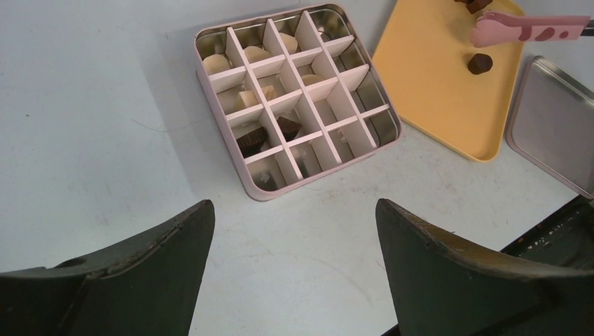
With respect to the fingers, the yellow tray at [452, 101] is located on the right.
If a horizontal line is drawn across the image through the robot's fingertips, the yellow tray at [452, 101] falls above it.
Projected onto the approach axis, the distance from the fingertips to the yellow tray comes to 27.0 centimeters.
